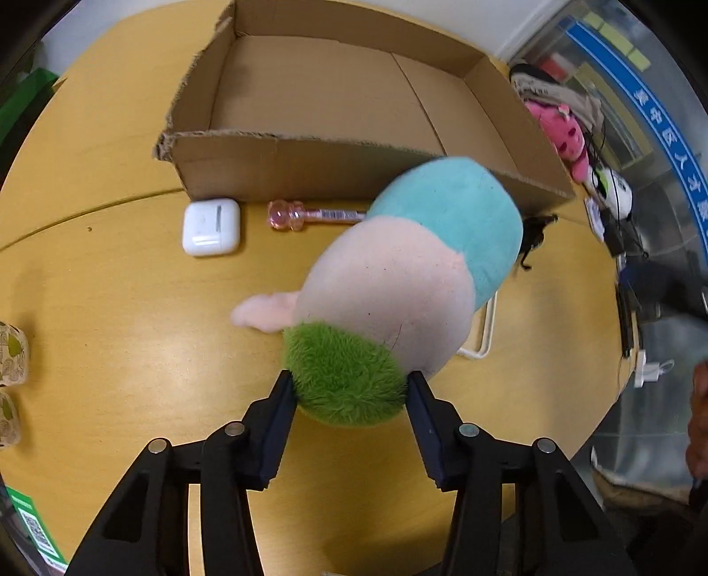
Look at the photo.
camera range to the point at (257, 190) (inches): 6.0
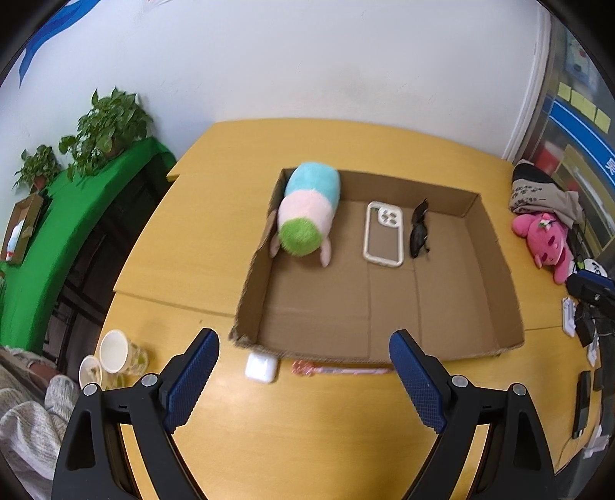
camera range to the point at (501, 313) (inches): 12.3
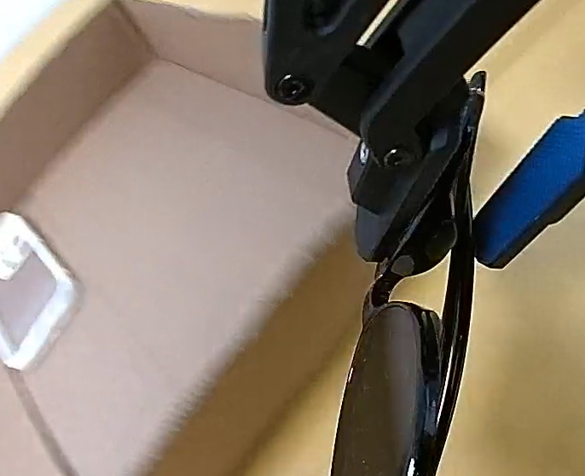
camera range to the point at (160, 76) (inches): 17.6
